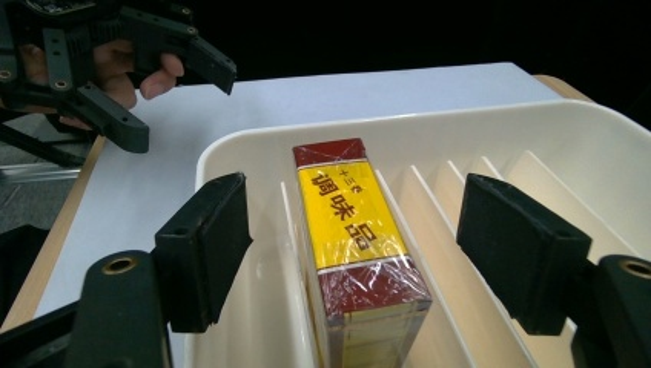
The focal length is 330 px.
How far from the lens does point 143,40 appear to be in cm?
21.7

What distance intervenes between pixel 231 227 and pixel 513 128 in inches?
7.34

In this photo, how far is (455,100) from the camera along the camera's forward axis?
371mm

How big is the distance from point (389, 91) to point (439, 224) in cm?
24.6

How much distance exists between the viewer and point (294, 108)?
35.5 centimetres

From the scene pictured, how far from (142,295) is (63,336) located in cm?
1.9

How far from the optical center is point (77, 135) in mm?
1367

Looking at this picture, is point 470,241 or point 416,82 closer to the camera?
point 470,241

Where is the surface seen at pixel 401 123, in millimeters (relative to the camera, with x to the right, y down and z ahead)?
(43, -34, 186)

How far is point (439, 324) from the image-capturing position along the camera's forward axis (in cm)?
13.6

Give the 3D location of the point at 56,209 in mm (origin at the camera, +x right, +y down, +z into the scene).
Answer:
(-903, 86, 1111)

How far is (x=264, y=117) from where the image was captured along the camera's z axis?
34.2 centimetres

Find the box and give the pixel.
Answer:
(343, 184)

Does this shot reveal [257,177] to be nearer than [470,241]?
No

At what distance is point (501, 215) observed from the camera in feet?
0.272

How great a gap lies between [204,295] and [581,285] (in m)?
0.078

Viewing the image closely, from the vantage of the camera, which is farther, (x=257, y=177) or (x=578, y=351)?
(x=257, y=177)

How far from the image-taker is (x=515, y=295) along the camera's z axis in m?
0.078
